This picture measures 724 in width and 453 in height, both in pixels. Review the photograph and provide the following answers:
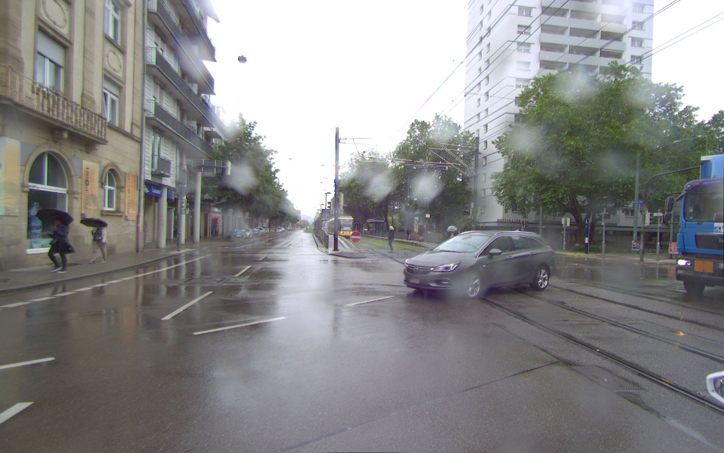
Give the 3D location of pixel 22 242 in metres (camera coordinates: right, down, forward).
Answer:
(-10.88, 0.41, 11.81)

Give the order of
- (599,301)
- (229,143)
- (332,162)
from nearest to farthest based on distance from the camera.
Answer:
(599,301), (332,162), (229,143)

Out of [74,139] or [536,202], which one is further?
[536,202]

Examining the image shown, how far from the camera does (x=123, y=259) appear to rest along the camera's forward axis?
15.2 m

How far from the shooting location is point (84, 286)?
48.9 feet

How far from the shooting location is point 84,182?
48.8 feet

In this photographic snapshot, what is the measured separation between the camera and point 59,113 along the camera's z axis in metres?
12.7

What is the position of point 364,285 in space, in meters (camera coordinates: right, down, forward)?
(-0.04, 2.84, 19.60)

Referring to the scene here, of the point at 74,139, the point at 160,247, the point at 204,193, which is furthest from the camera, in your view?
the point at 204,193

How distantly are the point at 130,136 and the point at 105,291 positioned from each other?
24.2 ft

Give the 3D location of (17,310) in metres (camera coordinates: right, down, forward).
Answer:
(-10.76, 2.42, 11.50)

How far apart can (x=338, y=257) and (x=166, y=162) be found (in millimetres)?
12358

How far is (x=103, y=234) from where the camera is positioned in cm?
1446

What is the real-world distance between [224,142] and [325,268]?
2696cm

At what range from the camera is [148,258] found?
1654 cm

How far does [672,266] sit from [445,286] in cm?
639

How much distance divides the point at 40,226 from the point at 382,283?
14622 millimetres

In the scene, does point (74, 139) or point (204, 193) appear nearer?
point (74, 139)

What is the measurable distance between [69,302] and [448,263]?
11.8 metres

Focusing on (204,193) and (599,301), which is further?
(204,193)

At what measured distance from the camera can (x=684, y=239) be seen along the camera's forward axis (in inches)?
382

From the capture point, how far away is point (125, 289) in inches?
718

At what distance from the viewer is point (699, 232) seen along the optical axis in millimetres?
9350
